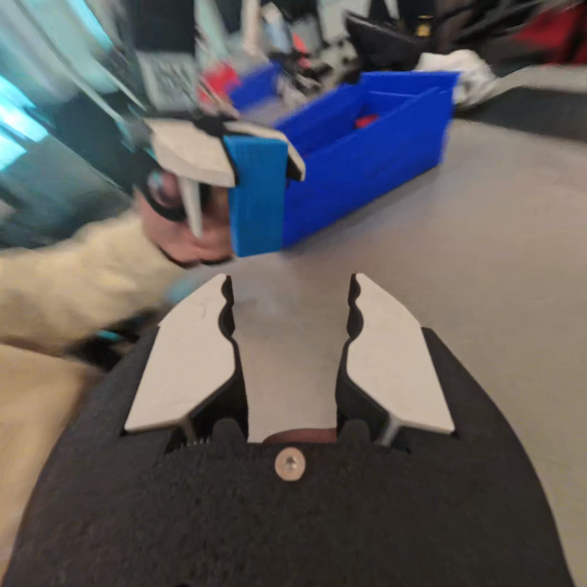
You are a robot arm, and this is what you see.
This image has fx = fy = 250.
Comparing point (43, 193) with the blue bin near (365, 159), the object at greater depth is point (43, 193).
Relative to the camera, point (412, 490) sits at a depth of 0.046 m.
The blue bin near (365, 159) lies at a distance from point (523, 371) of about 0.269 m.
Point (171, 145) sits 0.121 m from the camera.
Depth-wise, of point (178, 499) and point (523, 371), the nearer is point (178, 499).
